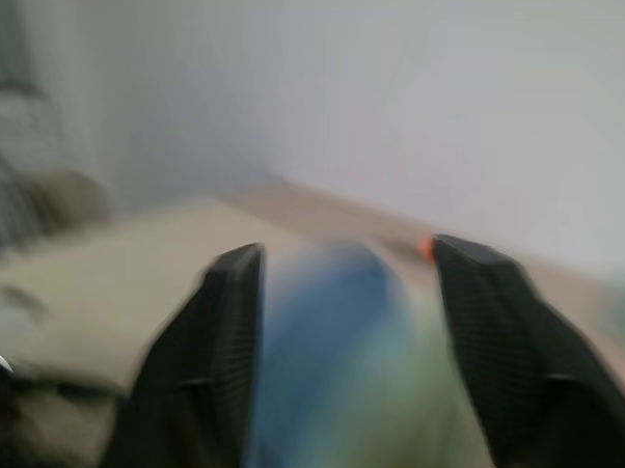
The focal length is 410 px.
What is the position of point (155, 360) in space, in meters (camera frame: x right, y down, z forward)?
(-0.025, 0.020, 0.064)

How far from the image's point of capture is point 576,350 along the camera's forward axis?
0.063 meters

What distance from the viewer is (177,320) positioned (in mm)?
70

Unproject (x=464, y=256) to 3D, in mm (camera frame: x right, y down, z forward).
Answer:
(30, 5, 82)

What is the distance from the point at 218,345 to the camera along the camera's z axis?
2.53 inches

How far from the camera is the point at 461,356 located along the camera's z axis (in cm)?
8.2

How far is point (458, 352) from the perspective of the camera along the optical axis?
0.279ft

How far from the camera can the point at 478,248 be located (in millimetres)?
88

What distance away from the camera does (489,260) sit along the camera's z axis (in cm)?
7.9

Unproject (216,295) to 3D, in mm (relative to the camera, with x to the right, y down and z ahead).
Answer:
(-17, 11, 73)

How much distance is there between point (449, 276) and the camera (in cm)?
8.8

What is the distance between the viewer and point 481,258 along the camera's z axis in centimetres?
8.0
